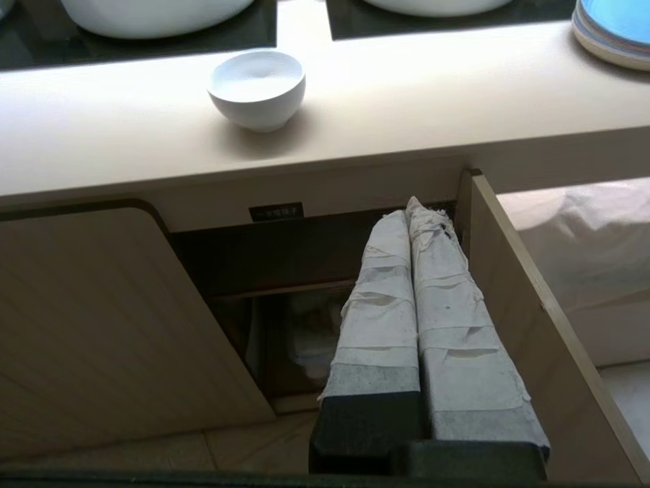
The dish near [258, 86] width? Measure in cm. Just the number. 11.1
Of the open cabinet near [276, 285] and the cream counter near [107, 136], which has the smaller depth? cream counter
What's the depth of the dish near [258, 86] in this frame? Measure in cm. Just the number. 55.1
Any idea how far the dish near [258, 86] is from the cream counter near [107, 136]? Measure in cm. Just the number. 19.5
